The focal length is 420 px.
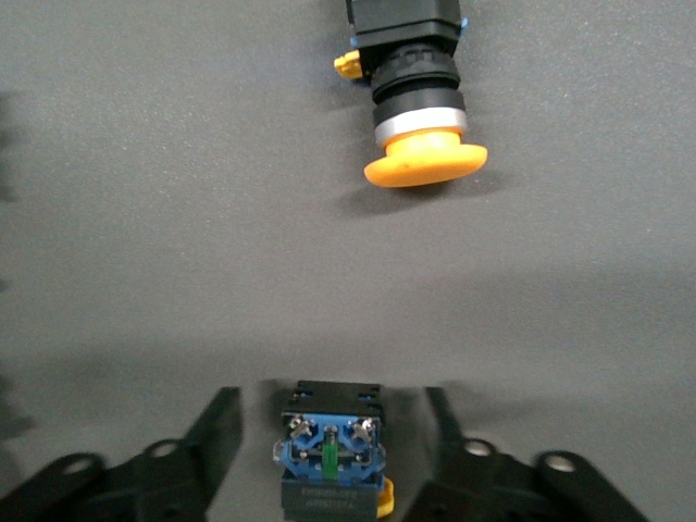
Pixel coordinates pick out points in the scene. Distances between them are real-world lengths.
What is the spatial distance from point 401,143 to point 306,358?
8.5 centimetres

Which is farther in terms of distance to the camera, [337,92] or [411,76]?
[337,92]

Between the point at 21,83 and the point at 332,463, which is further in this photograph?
the point at 21,83

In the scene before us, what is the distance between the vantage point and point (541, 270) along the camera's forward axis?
151 mm

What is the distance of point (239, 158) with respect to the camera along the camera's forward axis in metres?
0.153

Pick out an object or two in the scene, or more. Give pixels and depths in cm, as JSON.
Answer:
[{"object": "black-bodied yellow-capped button", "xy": [325, 457], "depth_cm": 13.4}]

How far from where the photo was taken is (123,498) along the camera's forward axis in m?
0.102

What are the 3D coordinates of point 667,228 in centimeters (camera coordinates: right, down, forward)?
(11.2, -1.2, 14.7)

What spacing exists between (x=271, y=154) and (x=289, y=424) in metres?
0.094

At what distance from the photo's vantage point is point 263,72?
15.0 centimetres

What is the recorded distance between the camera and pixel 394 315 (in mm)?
155

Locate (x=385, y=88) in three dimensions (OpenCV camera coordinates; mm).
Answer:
(11, -55, 131)

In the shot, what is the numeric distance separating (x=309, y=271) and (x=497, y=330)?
0.072m

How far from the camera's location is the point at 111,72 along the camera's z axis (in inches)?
6.02

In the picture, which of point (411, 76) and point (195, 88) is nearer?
point (411, 76)

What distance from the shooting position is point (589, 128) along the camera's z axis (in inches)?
5.74

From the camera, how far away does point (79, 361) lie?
16.4cm

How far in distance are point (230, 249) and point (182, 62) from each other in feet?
0.229
